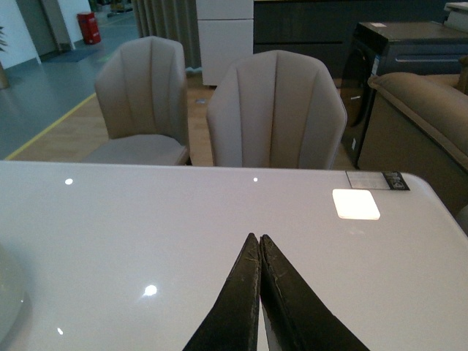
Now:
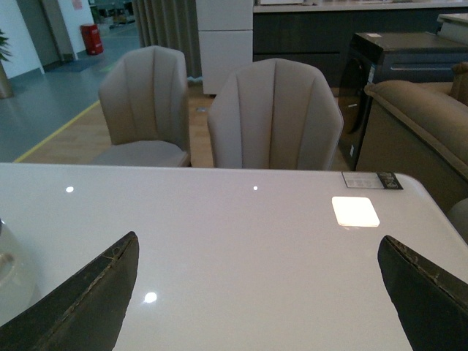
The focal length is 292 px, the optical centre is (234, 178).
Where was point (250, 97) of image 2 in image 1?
[250, 91]
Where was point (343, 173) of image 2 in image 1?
[347, 172]
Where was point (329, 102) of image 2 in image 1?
[332, 96]
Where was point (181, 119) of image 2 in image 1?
[180, 113]
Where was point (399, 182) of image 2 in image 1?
[406, 182]
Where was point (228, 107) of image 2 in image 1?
[228, 101]
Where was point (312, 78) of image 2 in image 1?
[315, 71]
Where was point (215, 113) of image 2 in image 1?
[214, 107]
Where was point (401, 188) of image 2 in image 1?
[407, 189]
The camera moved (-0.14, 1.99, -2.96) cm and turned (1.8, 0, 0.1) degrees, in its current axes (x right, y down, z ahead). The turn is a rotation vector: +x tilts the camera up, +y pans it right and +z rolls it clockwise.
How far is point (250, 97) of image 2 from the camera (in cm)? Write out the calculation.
Same point in image 1: (250, 91)
Lens distortion: small
With the camera's turn undone = (250, 91) rotated by (-1.8, 0, -0.1) degrees = (250, 101)
Disparity in y = 101 - 97 = 4 px, too small to triangulate
Estimated depth ≈ 102.7 cm
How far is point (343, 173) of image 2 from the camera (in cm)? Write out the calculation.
Same point in image 1: (347, 172)
Lens distortion: small
With the camera's turn undone = (347, 172) rotated by (-1.8, 0, -0.1) degrees = (347, 181)
Disparity in y = 181 - 173 = 8 px, too small to triangulate
Estimated depth ≈ 80.6 cm
